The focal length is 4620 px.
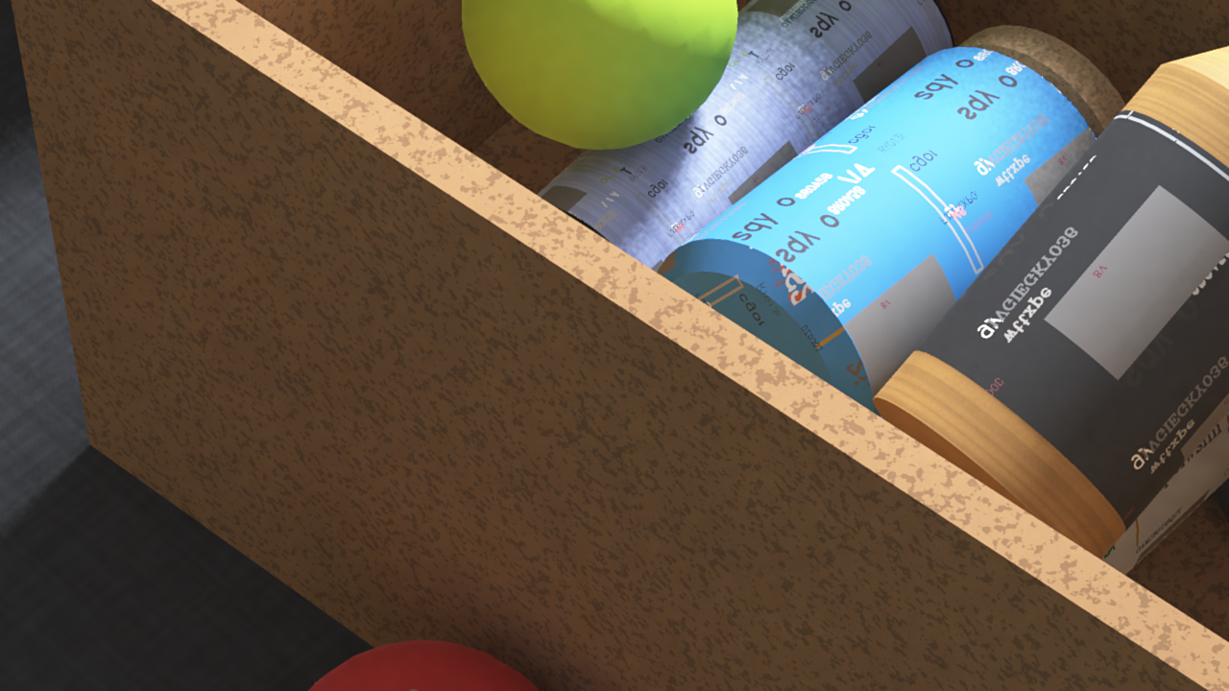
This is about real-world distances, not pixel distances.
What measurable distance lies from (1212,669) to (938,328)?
0.17 meters

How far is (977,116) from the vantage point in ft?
3.87

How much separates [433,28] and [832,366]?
21.8 cm

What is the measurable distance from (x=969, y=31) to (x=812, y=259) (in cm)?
20.9

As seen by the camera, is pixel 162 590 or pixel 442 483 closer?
pixel 442 483

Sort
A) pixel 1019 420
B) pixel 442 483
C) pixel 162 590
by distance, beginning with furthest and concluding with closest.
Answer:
pixel 162 590 → pixel 442 483 → pixel 1019 420

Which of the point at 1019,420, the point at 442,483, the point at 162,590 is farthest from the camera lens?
the point at 162,590

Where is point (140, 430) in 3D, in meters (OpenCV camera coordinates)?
(-0.130, 0.023, 1.264)

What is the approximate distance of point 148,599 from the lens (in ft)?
4.14

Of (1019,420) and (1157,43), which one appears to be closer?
(1019,420)

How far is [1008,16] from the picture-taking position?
130.9 cm

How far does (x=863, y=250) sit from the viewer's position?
1.14m

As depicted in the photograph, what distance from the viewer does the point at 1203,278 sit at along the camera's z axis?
1.09 metres

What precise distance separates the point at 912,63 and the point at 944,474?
27.2 cm

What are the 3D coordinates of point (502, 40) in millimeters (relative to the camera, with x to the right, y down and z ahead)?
(-29, -78, 1189)

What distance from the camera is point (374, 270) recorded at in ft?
3.64

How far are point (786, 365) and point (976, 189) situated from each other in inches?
6.06

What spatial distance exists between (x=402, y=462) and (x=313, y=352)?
0.04 metres

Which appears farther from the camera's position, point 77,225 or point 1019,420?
point 77,225

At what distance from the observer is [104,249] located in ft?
3.96

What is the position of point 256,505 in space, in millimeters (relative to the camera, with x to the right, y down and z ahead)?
(-96, 43, 1243)

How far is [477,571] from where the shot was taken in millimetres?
1176

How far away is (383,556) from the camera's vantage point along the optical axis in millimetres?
1209
